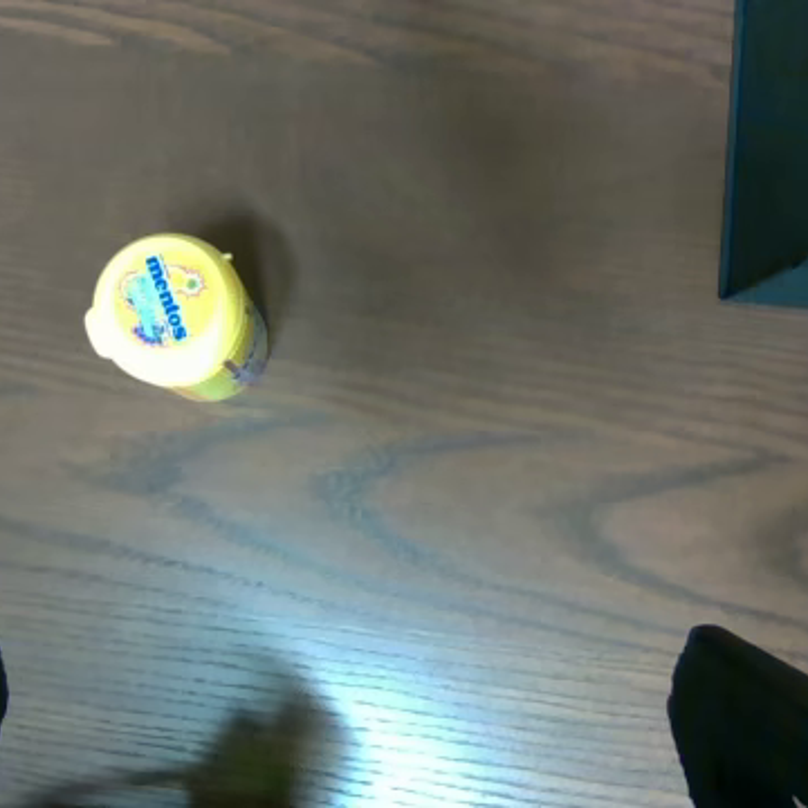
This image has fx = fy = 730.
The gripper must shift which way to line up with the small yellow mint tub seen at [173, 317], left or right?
left
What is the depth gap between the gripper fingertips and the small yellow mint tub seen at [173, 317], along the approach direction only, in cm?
17.8 centimetres
